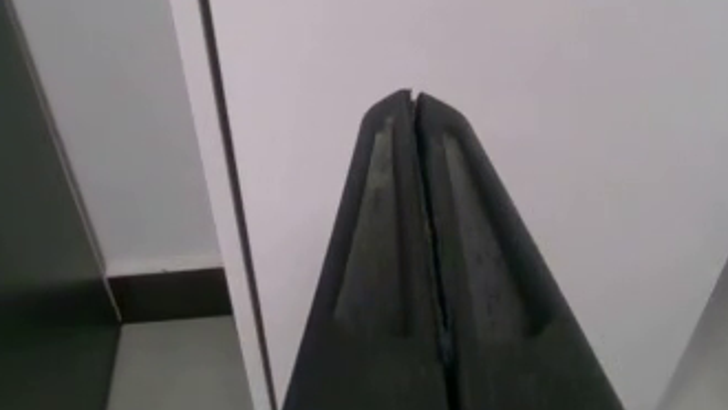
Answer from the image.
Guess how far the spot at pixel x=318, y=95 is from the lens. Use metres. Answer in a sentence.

The z-distance from the camera to the spot at pixel x=318, y=95 is 0.27 m.

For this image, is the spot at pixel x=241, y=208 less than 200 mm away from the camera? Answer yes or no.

No

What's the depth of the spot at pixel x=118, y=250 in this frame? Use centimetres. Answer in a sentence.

From the lens, the spot at pixel x=118, y=250 is about 70 cm away.

